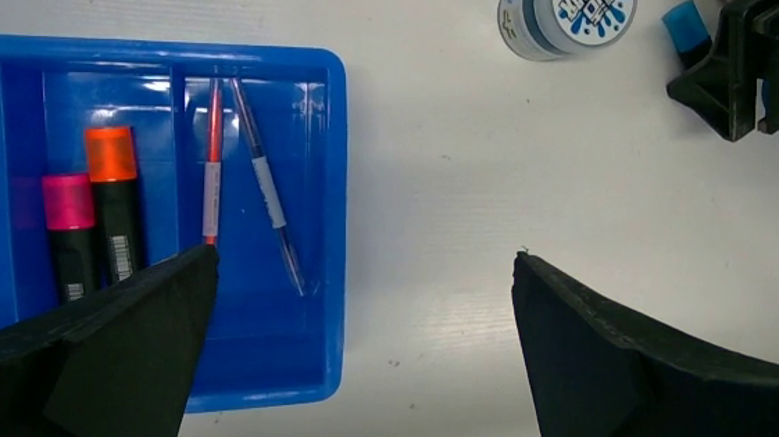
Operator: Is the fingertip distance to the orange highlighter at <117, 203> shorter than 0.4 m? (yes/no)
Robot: yes
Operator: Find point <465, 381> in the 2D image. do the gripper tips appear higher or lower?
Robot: higher
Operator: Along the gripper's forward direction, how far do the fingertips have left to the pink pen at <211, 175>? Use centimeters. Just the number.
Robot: 15.4
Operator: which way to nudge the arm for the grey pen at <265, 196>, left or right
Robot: left
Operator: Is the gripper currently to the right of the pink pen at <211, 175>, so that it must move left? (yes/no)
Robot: yes
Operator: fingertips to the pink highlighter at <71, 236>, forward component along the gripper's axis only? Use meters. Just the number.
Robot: 0.108
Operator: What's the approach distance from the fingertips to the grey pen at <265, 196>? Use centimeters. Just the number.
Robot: 15.0
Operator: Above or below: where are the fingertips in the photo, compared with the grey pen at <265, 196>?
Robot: below
